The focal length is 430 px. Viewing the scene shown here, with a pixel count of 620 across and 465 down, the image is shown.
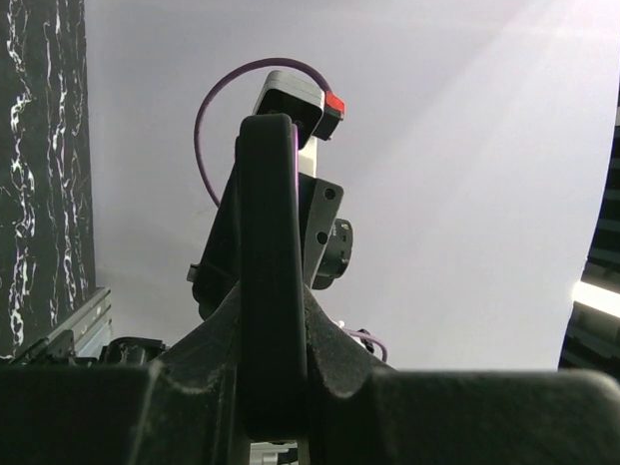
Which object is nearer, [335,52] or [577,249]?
[335,52]

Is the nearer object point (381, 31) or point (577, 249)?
point (381, 31)

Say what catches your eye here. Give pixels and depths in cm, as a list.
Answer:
- case (269, 225): 9.6 cm

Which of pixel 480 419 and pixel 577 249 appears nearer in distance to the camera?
pixel 480 419

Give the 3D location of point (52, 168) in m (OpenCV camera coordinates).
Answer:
(-0.342, -0.086, 0.549)

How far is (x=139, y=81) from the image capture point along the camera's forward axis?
2.376ft

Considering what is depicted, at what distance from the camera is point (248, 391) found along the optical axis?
0.279ft

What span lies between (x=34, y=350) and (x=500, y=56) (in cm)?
87.5

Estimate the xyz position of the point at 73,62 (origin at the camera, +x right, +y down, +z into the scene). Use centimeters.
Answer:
(-35.3, -25.4, 61.9)

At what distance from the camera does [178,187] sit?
0.76 meters

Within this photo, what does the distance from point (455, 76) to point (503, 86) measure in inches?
3.65

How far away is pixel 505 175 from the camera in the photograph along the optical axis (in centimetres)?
84.0

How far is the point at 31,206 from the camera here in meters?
0.49

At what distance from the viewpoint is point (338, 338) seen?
0.09 meters

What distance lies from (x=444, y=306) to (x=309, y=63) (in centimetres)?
53.2

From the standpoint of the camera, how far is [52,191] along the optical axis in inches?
21.60

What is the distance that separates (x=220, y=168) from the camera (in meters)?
0.77

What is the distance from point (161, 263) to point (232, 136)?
0.27 m
